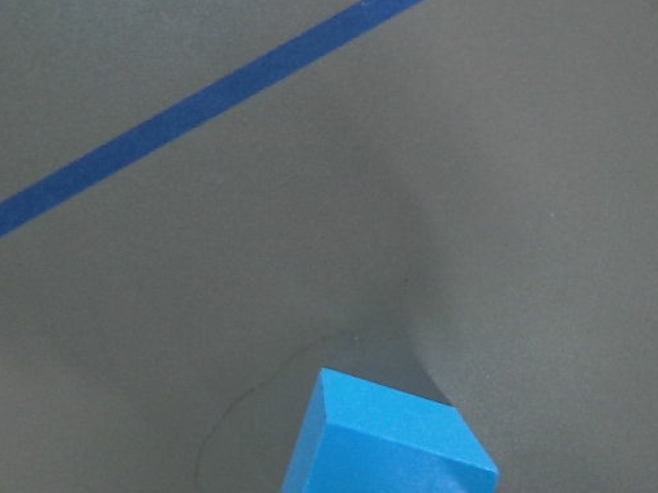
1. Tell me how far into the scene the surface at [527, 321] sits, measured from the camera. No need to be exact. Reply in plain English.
8 in.
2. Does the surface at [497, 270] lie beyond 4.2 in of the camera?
Yep
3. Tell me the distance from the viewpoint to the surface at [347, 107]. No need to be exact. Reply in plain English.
8 in from the camera.
